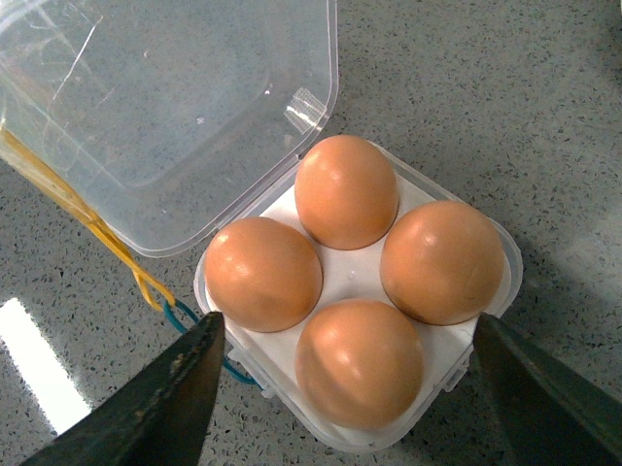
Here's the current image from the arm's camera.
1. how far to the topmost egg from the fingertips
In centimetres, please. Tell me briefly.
The distance from the fingertips to the topmost egg is 6 cm.
